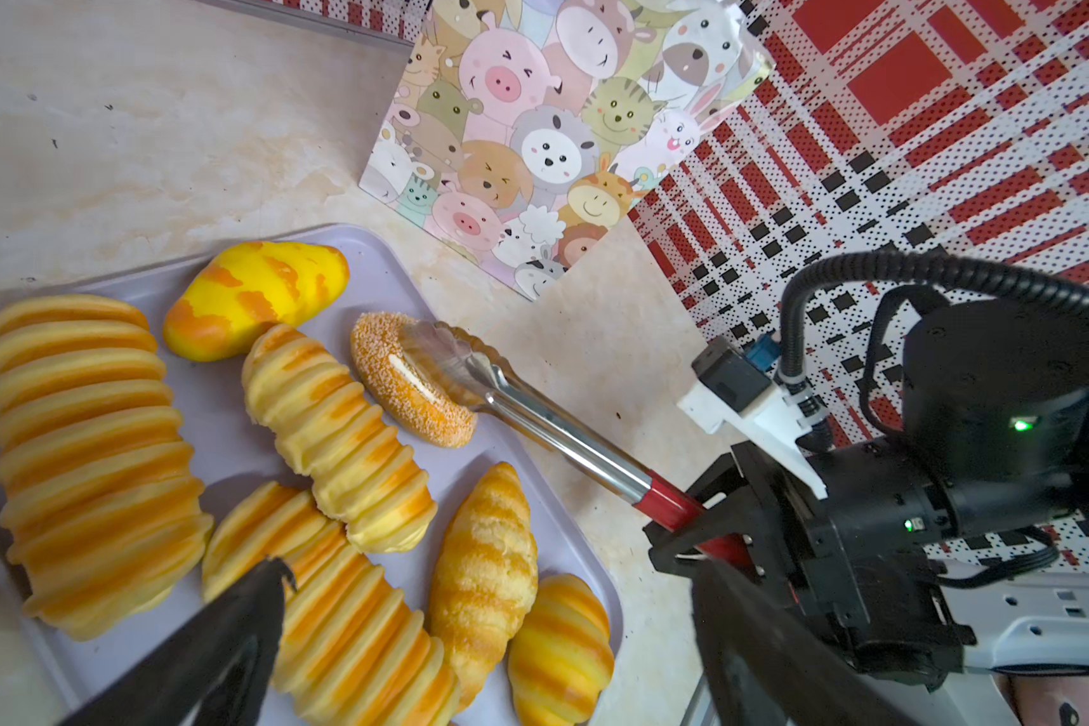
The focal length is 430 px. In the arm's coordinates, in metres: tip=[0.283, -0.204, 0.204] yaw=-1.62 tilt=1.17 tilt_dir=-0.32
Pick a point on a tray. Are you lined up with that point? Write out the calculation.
Tray: at (220, 426)
Spot straight below the gripper: (311, 632)
Error right in the picture ≈ -0.064 m
Error up in the picture ≈ 0.095 m
Picture right, in the arm's axes = (cos(yaw), sin(yaw)) = (cos(-1.62), sin(-1.62)) = (-0.049, -0.999)
Picture up, in the arm's axes = (-sin(yaw), cos(yaw)) = (0.999, -0.049)
Move = error right · picture right + error up · picture up = -0.064 · (-0.049, -0.999) + 0.095 · (0.999, -0.049) = (0.098, 0.059) m
Goal = tip + move = (0.283, -0.204) + (0.098, 0.059) = (0.381, -0.145) m
Distance to move = √(0.098² + 0.059²) = 0.114 m
Lined up (within 0.02 m)? 0.114 ≥ 0.02, so no
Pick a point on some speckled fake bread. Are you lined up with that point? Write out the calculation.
Speckled fake bread: at (398, 406)
Spot straight below the gripper: (311, 632)
Error right in the picture ≈ 0.032 m
Error up in the picture ≈ 0.121 m
Picture right, in the arm's axes = (cos(yaw), sin(yaw)) = (cos(-1.62), sin(-1.62)) = (-0.049, -0.999)
Picture up, in the arm's axes = (-sin(yaw), cos(yaw)) = (0.999, -0.049)
Move = error right · picture right + error up · picture up = 0.032 · (-0.049, -0.999) + 0.121 · (0.999, -0.049) = (0.119, -0.038) m
Goal = tip + move = (0.283, -0.204) + (0.119, -0.038) = (0.402, -0.242) m
Distance to move = √(0.119² + (-0.038)²) = 0.125 m
Lined up (within 0.02 m)? 0.125 ≥ 0.02, so no
